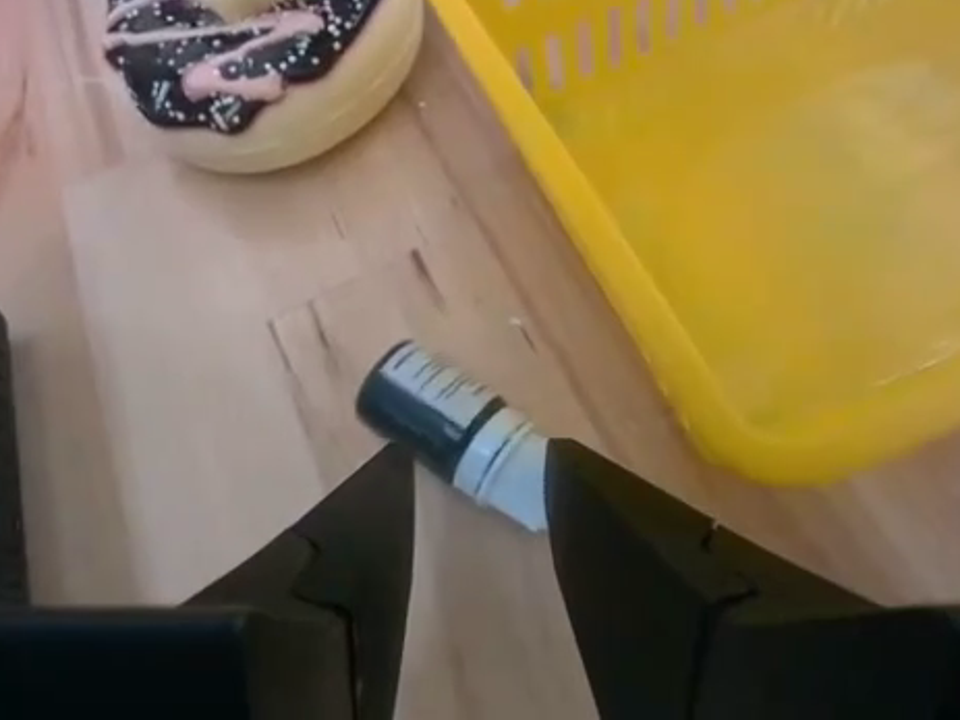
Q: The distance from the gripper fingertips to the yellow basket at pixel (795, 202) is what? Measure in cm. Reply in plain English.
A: The gap from the gripper tips to the yellow basket at pixel (795, 202) is around 8.8cm.
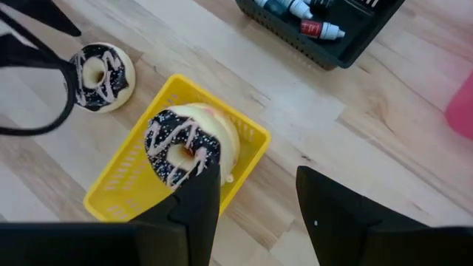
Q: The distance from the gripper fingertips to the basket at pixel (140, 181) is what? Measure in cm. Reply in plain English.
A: The gap from the gripper tips to the basket at pixel (140, 181) is around 20.3cm.
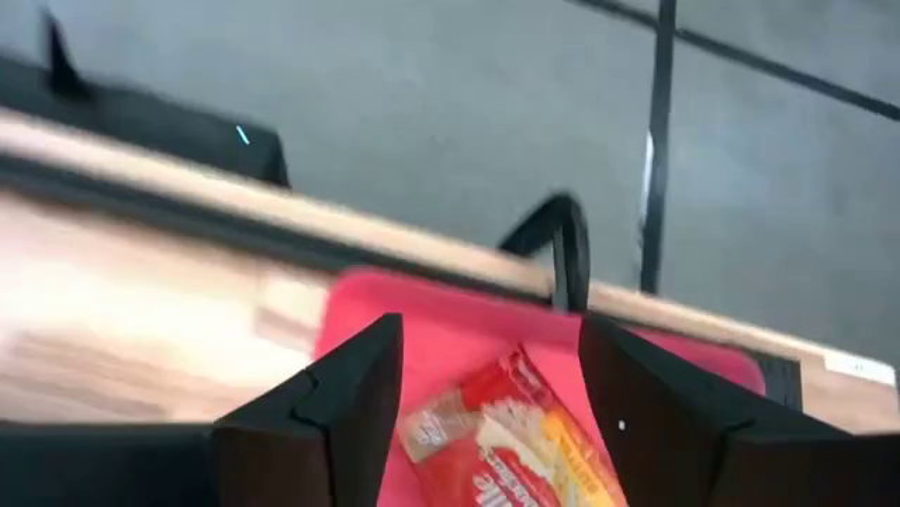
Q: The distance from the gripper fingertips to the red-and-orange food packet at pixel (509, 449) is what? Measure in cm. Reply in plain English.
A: The gap from the gripper tips to the red-and-orange food packet at pixel (509, 449) is around 18.9cm.
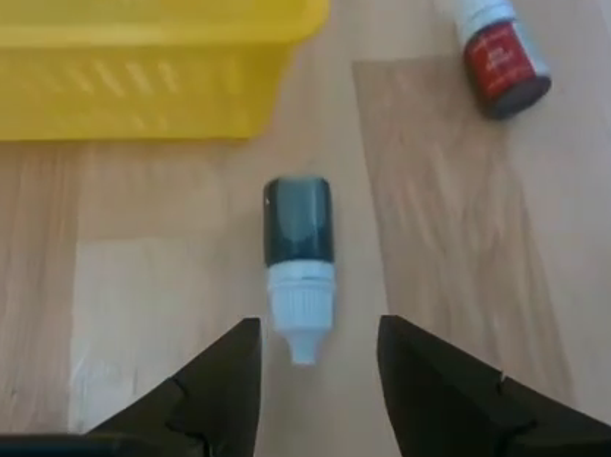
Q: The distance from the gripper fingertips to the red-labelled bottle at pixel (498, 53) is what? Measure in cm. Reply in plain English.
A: The gap from the gripper tips to the red-labelled bottle at pixel (498, 53) is around 10.0cm.
